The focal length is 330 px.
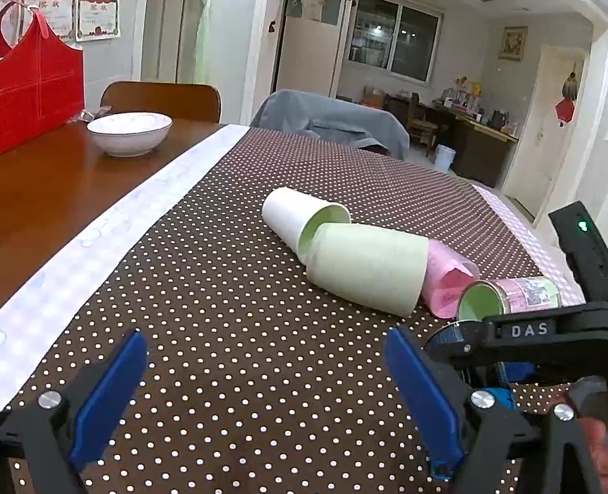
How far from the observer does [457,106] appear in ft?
13.829

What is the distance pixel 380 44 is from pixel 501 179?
8.633ft

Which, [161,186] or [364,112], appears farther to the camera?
[364,112]

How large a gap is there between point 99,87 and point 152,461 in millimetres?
1380

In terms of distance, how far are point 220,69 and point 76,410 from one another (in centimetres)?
246.1

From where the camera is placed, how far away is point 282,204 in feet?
1.167

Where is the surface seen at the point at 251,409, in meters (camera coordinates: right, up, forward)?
(-0.033, -0.110, 0.200)

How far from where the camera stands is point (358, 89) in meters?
4.585

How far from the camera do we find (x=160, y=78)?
196.4 cm

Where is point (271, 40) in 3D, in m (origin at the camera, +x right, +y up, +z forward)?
(-0.246, 1.943, 2.621)

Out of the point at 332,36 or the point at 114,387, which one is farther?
the point at 332,36

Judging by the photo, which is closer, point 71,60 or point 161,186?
point 161,186

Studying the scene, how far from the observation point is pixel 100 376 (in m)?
0.074

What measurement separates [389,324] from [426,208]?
332 mm

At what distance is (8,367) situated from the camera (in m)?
0.157

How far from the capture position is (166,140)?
616mm

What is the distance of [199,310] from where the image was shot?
10.41 inches

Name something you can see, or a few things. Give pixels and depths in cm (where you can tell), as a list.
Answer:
- pale green cup (367, 268): 27.6 cm
- pink cup (447, 276): 29.8 cm
- pink-labelled clear jar (510, 297)
- white cup (293, 212): 33.6 cm
- white bowl (129, 133)
- red bag (18, 96): 45.6 cm
